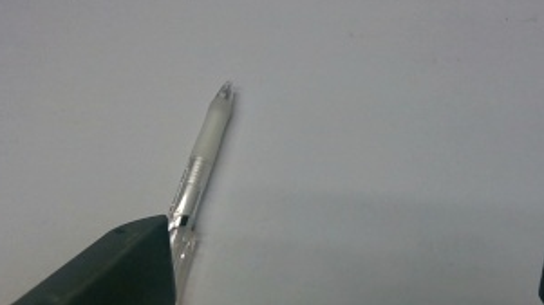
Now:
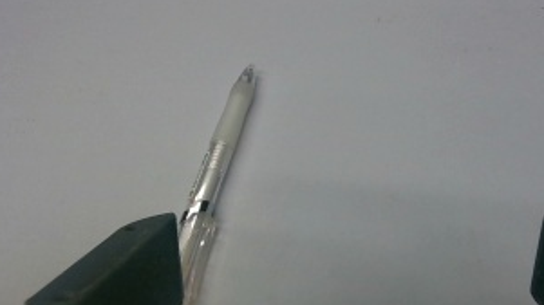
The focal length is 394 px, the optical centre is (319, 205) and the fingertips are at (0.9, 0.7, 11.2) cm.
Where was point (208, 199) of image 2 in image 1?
[188, 214]
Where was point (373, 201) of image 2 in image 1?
[355, 209]
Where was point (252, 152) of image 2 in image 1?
[231, 166]
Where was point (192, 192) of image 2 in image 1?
[172, 207]
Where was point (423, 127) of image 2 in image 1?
[403, 136]
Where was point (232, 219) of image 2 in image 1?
[212, 232]
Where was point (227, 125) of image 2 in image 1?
[205, 141]
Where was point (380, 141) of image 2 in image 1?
[360, 151]
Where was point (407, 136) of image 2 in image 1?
[387, 145]
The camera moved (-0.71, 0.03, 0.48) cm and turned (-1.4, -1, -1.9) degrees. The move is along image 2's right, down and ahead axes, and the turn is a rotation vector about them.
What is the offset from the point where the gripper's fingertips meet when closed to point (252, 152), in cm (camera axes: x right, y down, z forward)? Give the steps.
Same point in image 1: (231, 166)
Lens distortion: small
Without the rotation = (231, 166) rotated by (1.4, 1, 1.9) degrees = (239, 154)
Parallax in x = 239 - 252 = -13 px
Pixels from centre = 239 - 319 = -80 px
Depth = (focal length × move right - pixels from centre × move ahead) / parallax = (394 × (-0.71) - (-80) × 0.48) / (-13) = (-279.74 - (-38.4)) / (-13) = -241.34 / (-13) = 18.6 cm
Right of the camera = (x - centre x) × depth / focal length = (252 - 319) × 18.6 / 394 = -3.2 cm
Down from the camera = (y - centre y) × depth / focal length = (152 - 205) × 18.6 / 394 = -2.5 cm
From the fingertips = (right, down, depth) - fingertips = (-3.2, -2.5, 18.6) - (0.9, 0.7, 11.2) = (-4.1, -3.2, 7.4) cm
Would closing now pinch that exact spot? no
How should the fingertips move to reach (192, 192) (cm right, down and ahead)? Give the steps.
Same point in image 1: (172, 207)
Lens distortion: small
Without the rotation = (172, 207) rotated by (1.4, 1, 1.9) degrees = (180, 193)
Parallax in x = 180 - 192 = -12 px
Pixels from centre = 180 - 319 = -139 px
Depth = (focal length × move right - pixels from centre × move ahead) / parallax = (394 × (-0.71) - (-139) × 0.48) / (-12) = (-279.74 - (-66.72)) / (-12) = -213.02 / (-12) = 17.8 cm
Right of the camera = (x - centre x) × depth / focal length = (192 - 319) × 17.8 / 394 = -5.7 cm
Down from the camera = (y - centre y) × depth / focal length = (192 - 205) × 17.8 / 394 = -0.6 cm
From the fingertips = (right, down, depth) - fingertips = (-5.7, -0.6, 17.8) - (0.9, 0.7, 11.2) = (-6.6, -1.3, 6.6) cm
Would closing now pinch that exact spot? no
